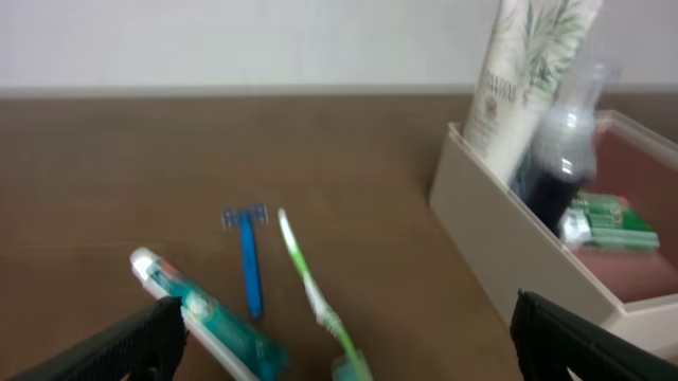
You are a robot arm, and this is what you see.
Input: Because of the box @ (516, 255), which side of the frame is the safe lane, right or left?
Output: Left
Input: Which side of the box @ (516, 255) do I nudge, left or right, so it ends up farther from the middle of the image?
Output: Left
